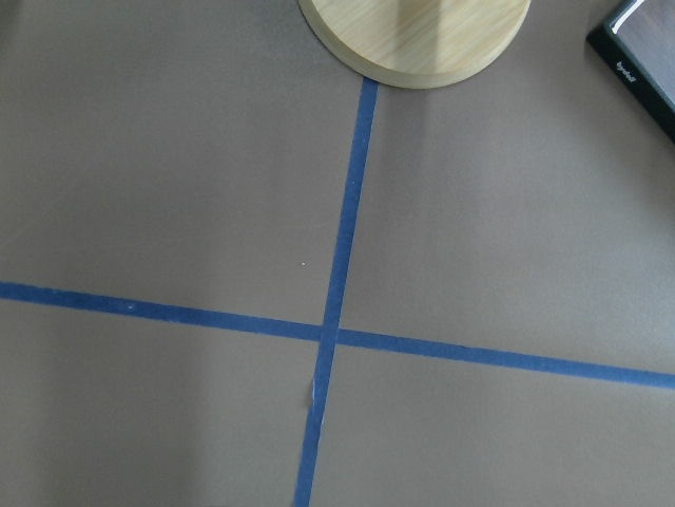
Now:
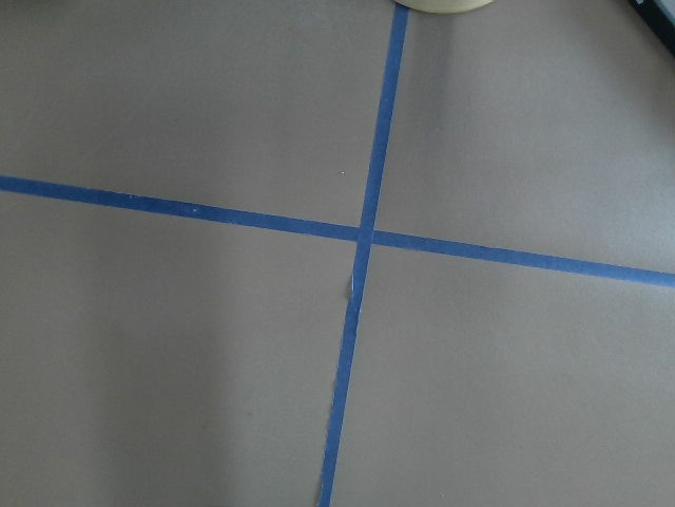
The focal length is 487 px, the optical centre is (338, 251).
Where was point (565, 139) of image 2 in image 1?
[553, 227]
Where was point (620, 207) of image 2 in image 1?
[615, 301]
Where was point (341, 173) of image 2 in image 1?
[301, 265]
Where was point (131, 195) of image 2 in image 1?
[56, 290]
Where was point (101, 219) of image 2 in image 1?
[20, 317]
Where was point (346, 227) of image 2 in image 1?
[307, 325]
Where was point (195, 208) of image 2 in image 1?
[130, 305]
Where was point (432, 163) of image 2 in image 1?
[405, 253]
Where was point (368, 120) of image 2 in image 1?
[333, 206]
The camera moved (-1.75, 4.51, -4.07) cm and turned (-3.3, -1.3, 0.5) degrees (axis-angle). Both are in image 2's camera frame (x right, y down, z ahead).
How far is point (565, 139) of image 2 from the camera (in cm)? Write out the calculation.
In image 1: (553, 227)
Lens distortion: small
With the camera's turn undone = (553, 227) rotated by (3.3, 1.3, -0.5) degrees = (567, 196)
Disparity in y = 196 − 139 = 57 px
Pixels from centre = 196 − 251 = -55 px
Depth = (focal length × move down − pixels from centre × move ahead) / disparity = (487 × 4.51 − (-55) × (-4.07)) / 57 = (2196.37 − 223.85) / 57 = 1972.52 / 57 = 34.6 cm
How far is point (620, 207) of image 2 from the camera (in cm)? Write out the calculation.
In image 1: (615, 301)
Lens distortion: small
With the camera's turn undone = (615, 301) rotated by (3.3, 1.3, -0.5) degrees = (629, 271)
Disparity in y = 271 − 207 = 64 px
Pixels from centre = 271 − 251 = 20 px
Depth = (focal length × move down − pixels from centre × move ahead) / disparity = (487 × 4.51 − 20 × (-4.07)) / 64 = (2196.37 − (-81.4)) / 64 = 2277.77 / 64 = 35.6 cm
